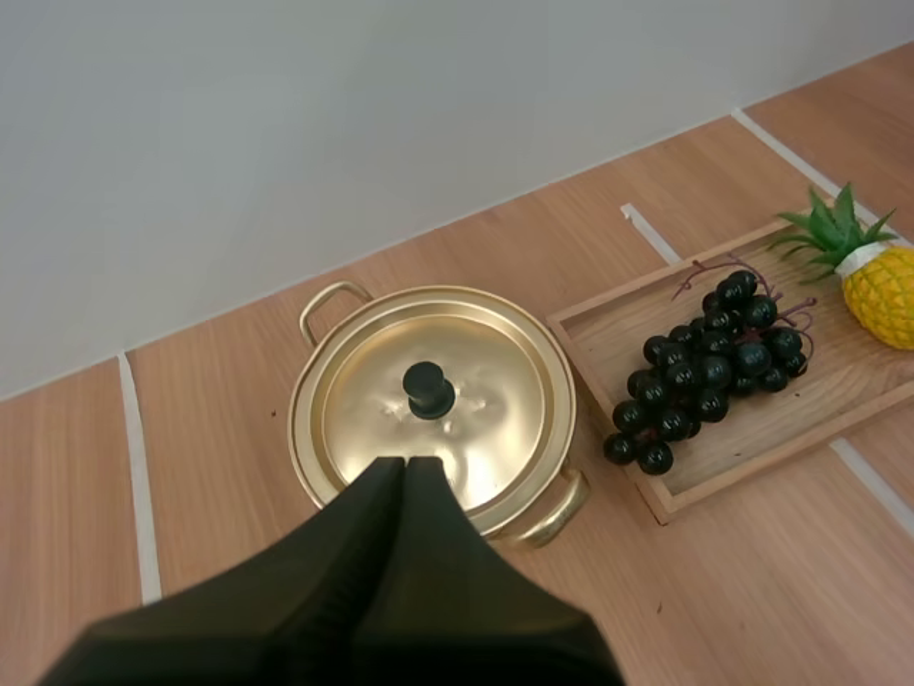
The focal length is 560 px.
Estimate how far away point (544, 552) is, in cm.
34.8
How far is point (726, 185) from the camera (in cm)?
50.0
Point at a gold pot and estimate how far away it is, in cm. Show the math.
Pixel: (307, 430)
Opposite edges: (297, 379), (572, 431)
Apparent size = √((572 - 297)² + (431 - 379)²) = 280 px
Physical size ≈ 16.9 cm
Distance from the camera = focal length · physical size / apparent size = 560 · 16.9 / 280 = 33.8 cm
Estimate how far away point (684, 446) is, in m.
0.36
